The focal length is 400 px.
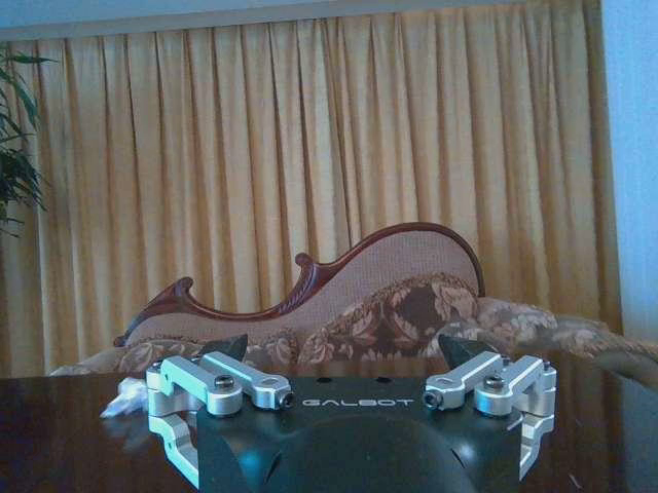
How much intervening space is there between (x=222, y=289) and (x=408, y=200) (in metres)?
1.22

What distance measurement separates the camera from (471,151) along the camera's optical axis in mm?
2351

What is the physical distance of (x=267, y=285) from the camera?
7.842 ft

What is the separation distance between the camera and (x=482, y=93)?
2363 millimetres

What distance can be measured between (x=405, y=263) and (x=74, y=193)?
200.1cm

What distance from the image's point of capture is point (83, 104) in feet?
7.87

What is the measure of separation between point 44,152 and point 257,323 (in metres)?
1.75

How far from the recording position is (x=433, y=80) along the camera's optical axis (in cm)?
236.9

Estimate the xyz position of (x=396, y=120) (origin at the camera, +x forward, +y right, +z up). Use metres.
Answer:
(2.379, 0.424, 0.762)

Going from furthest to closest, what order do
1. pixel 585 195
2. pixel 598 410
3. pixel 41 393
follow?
pixel 585 195
pixel 41 393
pixel 598 410

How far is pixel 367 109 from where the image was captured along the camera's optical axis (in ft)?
7.81

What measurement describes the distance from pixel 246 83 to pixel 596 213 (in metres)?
2.19

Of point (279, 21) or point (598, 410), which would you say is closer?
point (598, 410)

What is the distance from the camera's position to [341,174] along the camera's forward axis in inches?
93.30

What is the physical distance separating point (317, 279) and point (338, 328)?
34.3cm

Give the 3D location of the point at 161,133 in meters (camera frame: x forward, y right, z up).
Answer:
(2.398, -0.973, 0.697)

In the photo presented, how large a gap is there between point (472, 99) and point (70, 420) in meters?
2.48

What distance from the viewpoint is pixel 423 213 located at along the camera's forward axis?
2.37 meters

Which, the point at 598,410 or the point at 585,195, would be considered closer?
the point at 598,410

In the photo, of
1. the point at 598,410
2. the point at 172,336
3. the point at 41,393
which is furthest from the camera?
the point at 172,336

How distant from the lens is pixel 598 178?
2318mm

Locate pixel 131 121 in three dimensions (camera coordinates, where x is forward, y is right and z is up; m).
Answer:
(2.395, -1.158, 0.765)
